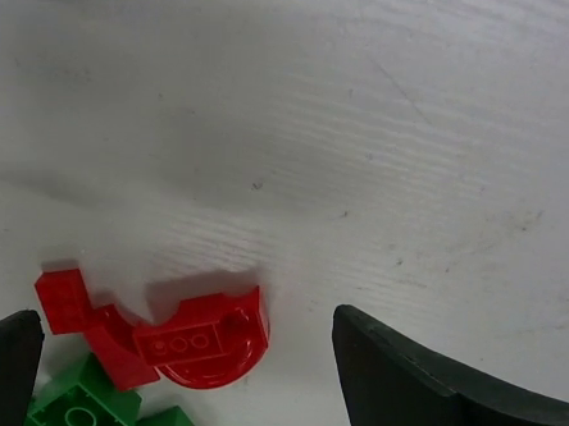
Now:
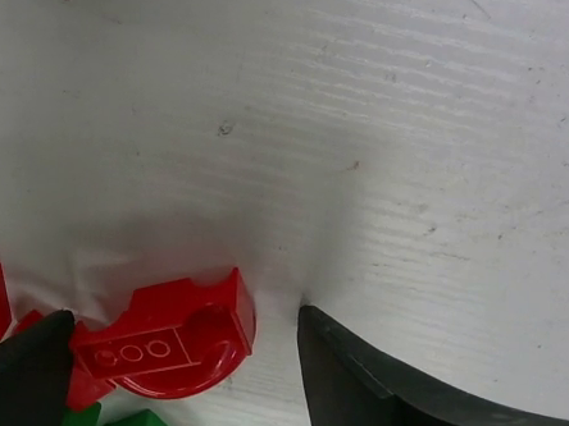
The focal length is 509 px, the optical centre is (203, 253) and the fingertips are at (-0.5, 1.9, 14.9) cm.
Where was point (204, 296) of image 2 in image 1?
[234, 303]
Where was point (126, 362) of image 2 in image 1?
[173, 352]
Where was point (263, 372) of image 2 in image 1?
[271, 374]
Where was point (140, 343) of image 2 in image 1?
[186, 336]
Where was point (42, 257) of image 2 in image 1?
[114, 273]
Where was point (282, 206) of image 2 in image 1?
[293, 242]
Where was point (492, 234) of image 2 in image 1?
[441, 268]
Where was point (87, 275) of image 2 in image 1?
[146, 288]
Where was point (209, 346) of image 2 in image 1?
[237, 341]
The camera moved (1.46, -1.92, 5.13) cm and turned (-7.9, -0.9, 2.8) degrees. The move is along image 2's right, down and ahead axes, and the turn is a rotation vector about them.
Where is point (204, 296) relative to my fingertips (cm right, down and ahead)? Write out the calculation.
In image 1: (234, 303)
Lens distortion: small
With the camera's turn undone = (234, 303) rotated by (7.9, 0.9, -2.8) degrees = (243, 231)
Shift in y = 231 - 296 = -65 px
Pixels from centre = 231 - 253 = -22 px
Depth = (focal length * move down - pixels from centre * move ahead) / shift = (509 * (-1.92) - (-22) * 5.13) / (-65) = (-977.28 - (-112.86)) / (-65) = -864.42 / (-65) = 13.3 cm
Right of the camera = (x - centre x) * depth / focal length = (204 - 203) * 13.3 / 509 = 0.0 cm
Down from the camera = (y - centre y) * depth / focal length = (296 - 253) * 13.3 / 509 = 1.1 cm
From the fingertips = (right, down, depth) - fingertips = (0.0, 1.1, 13.3) - (-0.5, 1.9, 14.9) = (0.5, -0.8, -1.6) cm
Would closing now pinch that exact spot? maybe
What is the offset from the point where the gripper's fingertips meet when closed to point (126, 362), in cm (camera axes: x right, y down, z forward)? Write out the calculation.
In image 1: (173, 352)
Lens distortion: small
With the camera's turn undone = (173, 352) rotated by (7.9, 0.9, -2.8) degrees = (185, 282)
Shift in y = 282 - 362 = -80 px
Pixels from centre = 282 - 253 = 29 px
Depth = (focal length * move down - pixels from centre * move ahead) / shift = (509 * (-1.92) - 29 * 5.13) / (-80) = (-977.28 - 148.77) / (-80) = -1126.05 / (-80) = 14.1 cm
Right of the camera = (x - centre x) * depth / focal length = (126 - 203) * 14.1 / 509 = -2.1 cm
Down from the camera = (y - centre y) * depth / focal length = (362 - 253) * 14.1 / 509 = 3.0 cm
From the fingertips = (right, down, depth) - fingertips = (-2.1, 3.0, 14.1) - (-0.5, 1.9, 14.9) = (-1.6, 1.1, -0.8) cm
Would closing now pinch that exact spot? yes
